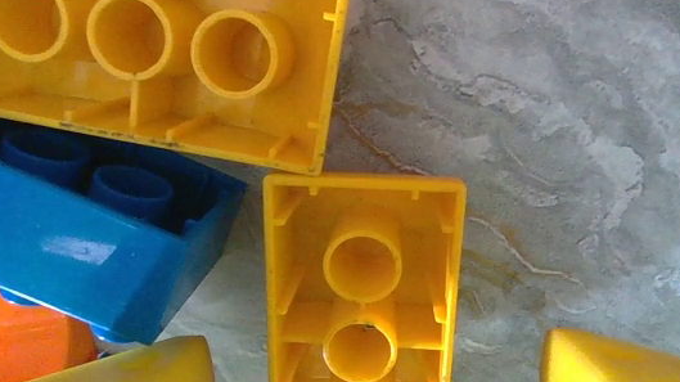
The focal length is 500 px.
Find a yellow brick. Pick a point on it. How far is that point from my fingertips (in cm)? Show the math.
Where the fingertips would meet: at (377, 357), depth ≈ 9.3 cm
Yellow brick: at (361, 309), depth ≈ 8.6 cm
Forward = object depth − fingertip depth = 8.6 − 9.3 = -0.7 cm
Right of the fingertips ≈ -0.3 cm
Down from the fingertips ≈ -1.1 cm
Distance = √(forward² + right² + down²) = √((-0.7)² + (-0.3)² + (-1.1)²) = 1.3 cm
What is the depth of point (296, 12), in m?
0.083
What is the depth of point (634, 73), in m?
0.095
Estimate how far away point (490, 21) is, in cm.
9.3
